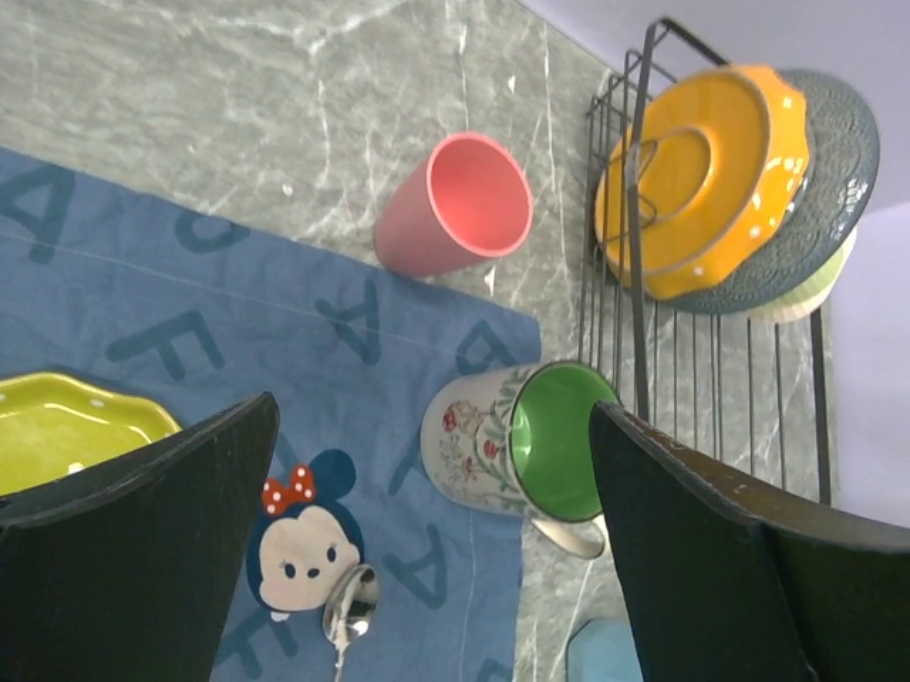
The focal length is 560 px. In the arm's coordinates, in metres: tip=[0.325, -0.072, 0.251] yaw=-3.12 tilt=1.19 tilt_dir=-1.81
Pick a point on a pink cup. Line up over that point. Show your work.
Pink cup: pixel (462, 212)
Going straight down, the gripper lands at: (235, 443)
Offset right in the image ≈ 0.127 m
Offset up in the image ≈ 0.167 m
Image right, in the arm's axes = (cos(yaw), sin(yaw)) = (cos(-3.12), sin(-3.12)) = (-1.000, -0.022)
Image up, in the arm's axes = (-sin(yaw), cos(yaw)) = (0.022, -1.000)
Move = offset right · image right + offset up · image up = 0.127 · (-1.000, -0.022) + 0.167 · (0.022, -1.000) = (-0.123, -0.170) m
New position = tip + move = (0.325, -0.072) + (-0.123, -0.170) = (0.202, -0.242) m
Distance to move = √((-0.123)² + (-0.170)²) = 0.210 m
Lined up before the move (within 0.02 m)? 0.210 ≥ 0.02, so no
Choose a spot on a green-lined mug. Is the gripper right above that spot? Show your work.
Green-lined mug: pixel (504, 432)
Going straight down, the gripper lands at: (235, 443)
Offset right in the image ≈ 0.125 m
Offset up in the image ≈ 0.008 m
Image right, in the arm's axes = (cos(yaw), sin(yaw)) = (cos(-3.12), sin(-3.12)) = (-1.000, -0.022)
Image up, in the arm's axes = (-sin(yaw), cos(yaw)) = (0.022, -1.000)
Move = offset right · image right + offset up · image up = 0.125 · (-1.000, -0.022) + 0.008 · (0.022, -1.000) = (-0.125, -0.011) m
New position = tip + move = (0.325, -0.072) + (-0.125, -0.011) = (0.200, -0.083) m
Distance to move = √((-0.125)² + (-0.011)²) = 0.125 m
Lined up (within 0.02 m)? 0.125 ≥ 0.02, so no
